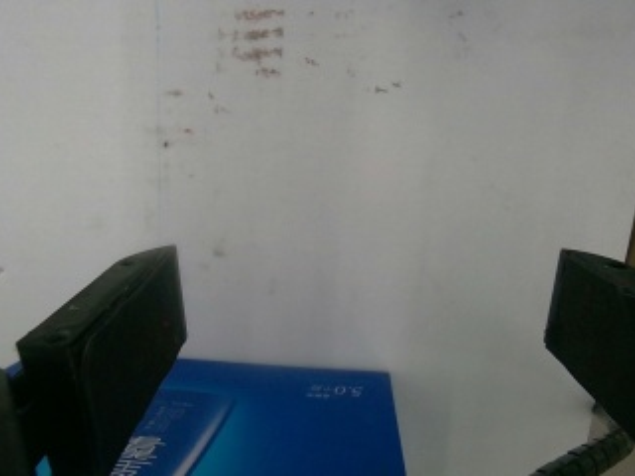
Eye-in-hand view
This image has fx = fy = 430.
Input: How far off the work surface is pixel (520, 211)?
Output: 0.0 centimetres
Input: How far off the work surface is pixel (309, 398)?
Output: 3.9 centimetres
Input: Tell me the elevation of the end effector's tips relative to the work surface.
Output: 16.2 centimetres
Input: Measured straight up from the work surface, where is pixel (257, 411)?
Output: 5.5 centimetres
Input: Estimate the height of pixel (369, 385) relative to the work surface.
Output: 2.0 centimetres
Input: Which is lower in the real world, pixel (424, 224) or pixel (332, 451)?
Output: pixel (424, 224)
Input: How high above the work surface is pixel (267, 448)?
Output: 8.4 centimetres
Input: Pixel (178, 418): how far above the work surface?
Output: 6.8 centimetres
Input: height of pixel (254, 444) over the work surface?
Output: 8.2 centimetres
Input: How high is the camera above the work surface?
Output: 27.3 centimetres
